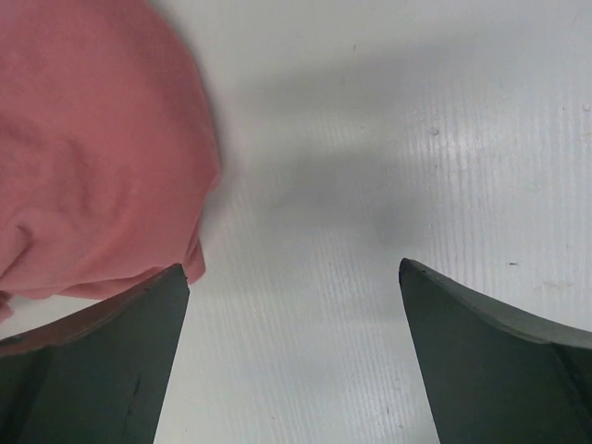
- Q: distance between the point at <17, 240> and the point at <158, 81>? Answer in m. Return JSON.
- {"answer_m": 0.124}
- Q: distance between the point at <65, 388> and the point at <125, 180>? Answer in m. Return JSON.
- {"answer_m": 0.157}
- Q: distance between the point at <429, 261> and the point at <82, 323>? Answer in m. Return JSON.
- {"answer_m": 0.174}
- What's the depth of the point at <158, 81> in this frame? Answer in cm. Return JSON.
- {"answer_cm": 19.5}
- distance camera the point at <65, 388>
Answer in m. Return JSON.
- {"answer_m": 0.071}
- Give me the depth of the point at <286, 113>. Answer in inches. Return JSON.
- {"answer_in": 8.0}
